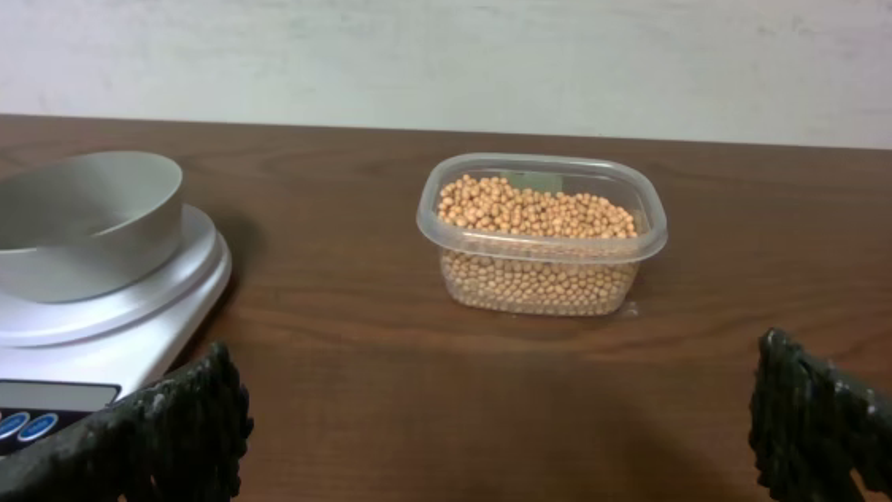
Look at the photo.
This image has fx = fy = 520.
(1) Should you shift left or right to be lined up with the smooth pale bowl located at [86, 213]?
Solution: left
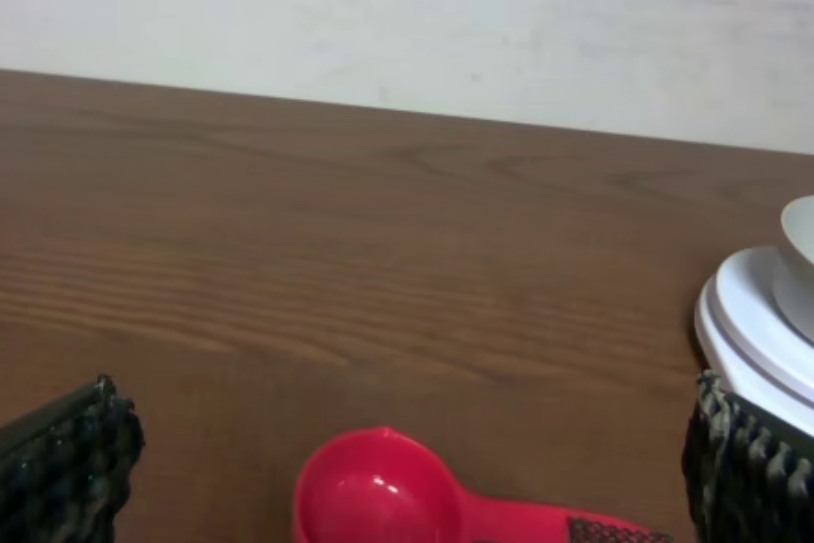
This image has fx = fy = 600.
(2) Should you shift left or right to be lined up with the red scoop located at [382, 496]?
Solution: left
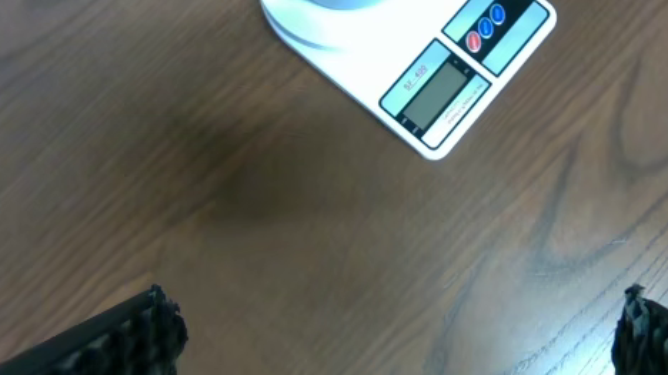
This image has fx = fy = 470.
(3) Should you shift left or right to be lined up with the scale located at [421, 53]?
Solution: right
